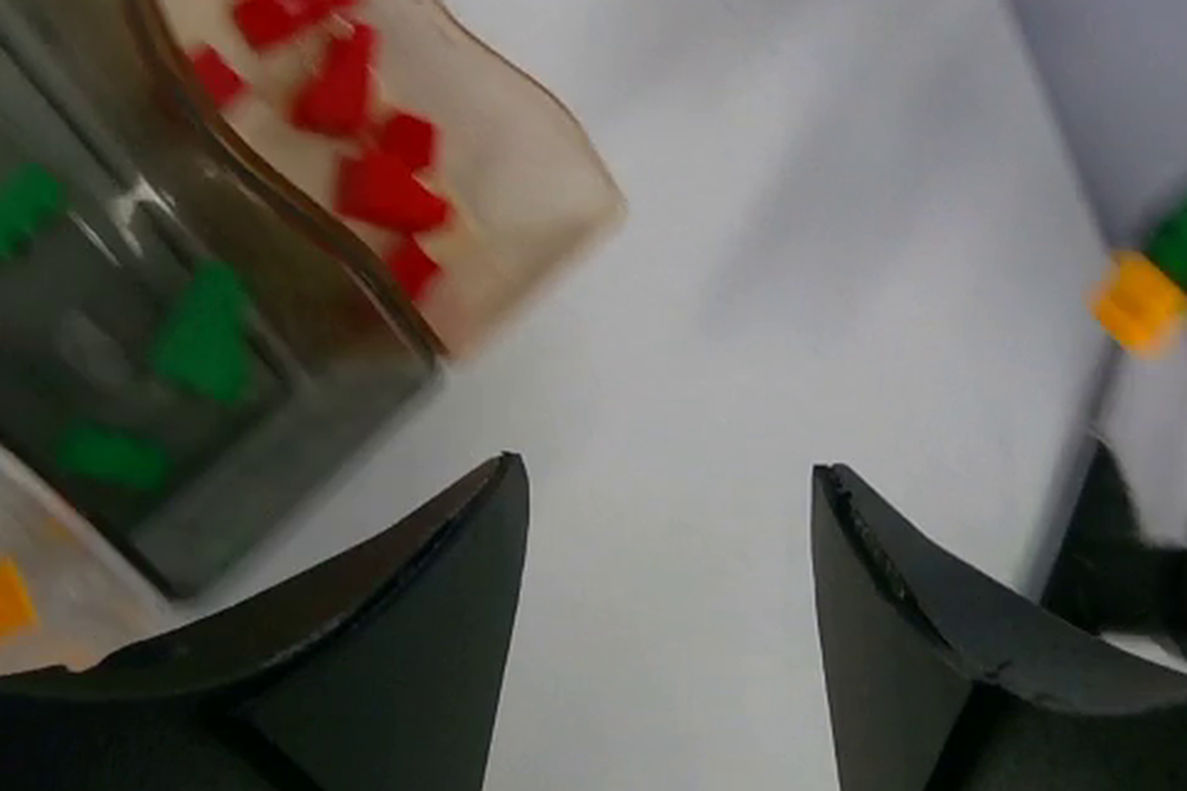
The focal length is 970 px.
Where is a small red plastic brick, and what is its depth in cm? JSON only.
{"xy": [380, 193], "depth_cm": 28.3}
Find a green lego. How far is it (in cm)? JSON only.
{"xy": [13, 213], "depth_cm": 22.2}
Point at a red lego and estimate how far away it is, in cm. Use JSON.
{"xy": [294, 3], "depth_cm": 27.2}
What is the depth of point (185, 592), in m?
0.196
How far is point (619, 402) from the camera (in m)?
0.365
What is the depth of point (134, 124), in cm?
24.4
